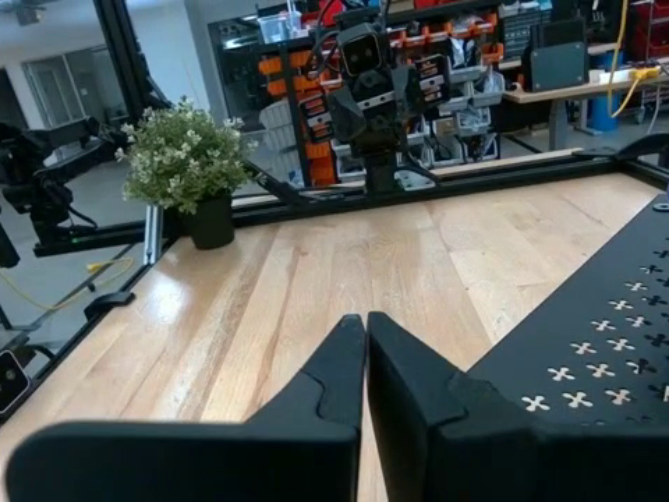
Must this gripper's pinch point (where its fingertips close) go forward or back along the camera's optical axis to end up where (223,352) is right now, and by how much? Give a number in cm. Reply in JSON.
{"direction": "forward", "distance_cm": 32.0}

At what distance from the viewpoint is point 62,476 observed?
35 mm

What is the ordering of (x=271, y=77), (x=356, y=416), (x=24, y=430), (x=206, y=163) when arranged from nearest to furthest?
(x=356, y=416)
(x=24, y=430)
(x=206, y=163)
(x=271, y=77)

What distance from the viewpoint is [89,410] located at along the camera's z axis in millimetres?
377

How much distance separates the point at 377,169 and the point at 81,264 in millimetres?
564

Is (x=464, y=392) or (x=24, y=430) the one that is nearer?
(x=464, y=392)

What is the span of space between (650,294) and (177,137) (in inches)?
22.49

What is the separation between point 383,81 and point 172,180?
30.2 centimetres

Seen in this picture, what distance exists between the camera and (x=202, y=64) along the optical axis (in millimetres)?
4254

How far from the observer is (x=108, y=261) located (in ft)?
2.54

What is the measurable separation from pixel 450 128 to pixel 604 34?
5.815ft

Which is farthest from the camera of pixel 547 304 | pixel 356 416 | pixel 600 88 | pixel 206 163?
pixel 600 88

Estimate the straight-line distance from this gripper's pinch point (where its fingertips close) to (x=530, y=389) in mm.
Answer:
67

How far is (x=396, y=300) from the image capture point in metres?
0.47

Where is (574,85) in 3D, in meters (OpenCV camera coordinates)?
(1.214, -0.836, 2.330)

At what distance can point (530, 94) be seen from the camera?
2.33m

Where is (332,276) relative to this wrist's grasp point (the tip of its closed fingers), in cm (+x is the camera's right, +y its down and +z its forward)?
(-0.9, 1.2, 43.5)

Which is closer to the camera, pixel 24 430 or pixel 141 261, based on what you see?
pixel 24 430

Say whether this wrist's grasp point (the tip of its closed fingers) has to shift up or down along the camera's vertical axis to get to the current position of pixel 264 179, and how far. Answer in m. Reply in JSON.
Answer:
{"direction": "up", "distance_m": 0.137}

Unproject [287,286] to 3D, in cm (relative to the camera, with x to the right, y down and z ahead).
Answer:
(-5.6, 4.3, 53.8)

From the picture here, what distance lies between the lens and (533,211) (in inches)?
24.90

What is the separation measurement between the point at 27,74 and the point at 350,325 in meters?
5.23

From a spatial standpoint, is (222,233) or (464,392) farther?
(222,233)

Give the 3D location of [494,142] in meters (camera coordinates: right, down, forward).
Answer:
(0.856, -0.581, 2.468)

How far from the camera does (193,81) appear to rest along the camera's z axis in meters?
4.31

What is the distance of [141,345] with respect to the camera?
0.46 meters

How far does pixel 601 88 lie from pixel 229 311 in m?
2.44
